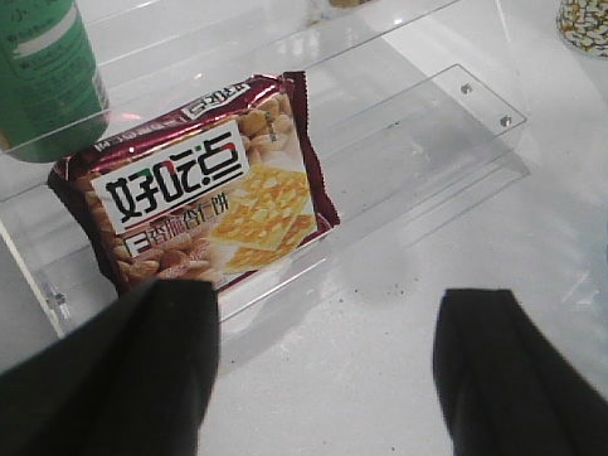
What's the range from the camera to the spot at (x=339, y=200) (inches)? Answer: 17.9 inches.
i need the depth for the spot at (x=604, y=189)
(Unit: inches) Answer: 18.0 inches.
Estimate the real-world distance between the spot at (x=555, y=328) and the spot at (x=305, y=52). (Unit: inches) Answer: 9.3 inches.
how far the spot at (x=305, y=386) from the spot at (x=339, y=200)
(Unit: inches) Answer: 5.5 inches.
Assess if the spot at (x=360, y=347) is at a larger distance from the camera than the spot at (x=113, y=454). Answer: Yes.
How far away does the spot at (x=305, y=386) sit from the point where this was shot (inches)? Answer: 14.8 inches.
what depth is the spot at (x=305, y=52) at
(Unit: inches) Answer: 15.1 inches.
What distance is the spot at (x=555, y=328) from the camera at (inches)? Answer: 15.5 inches.
